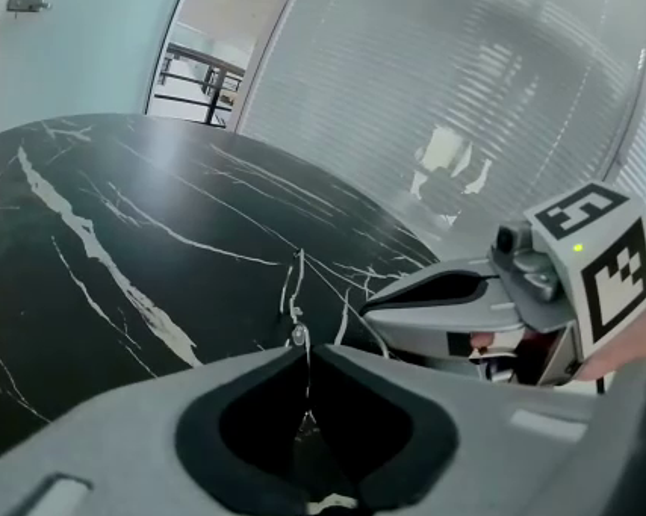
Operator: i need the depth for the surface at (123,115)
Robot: 326 mm.
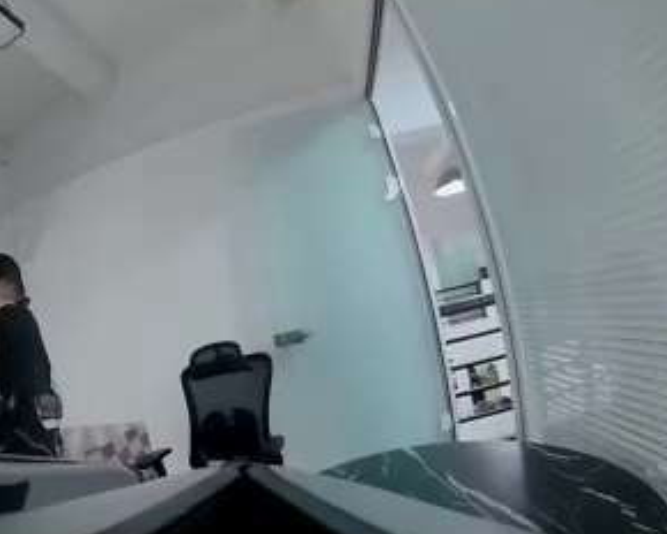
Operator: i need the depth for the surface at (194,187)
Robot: 2134 mm.
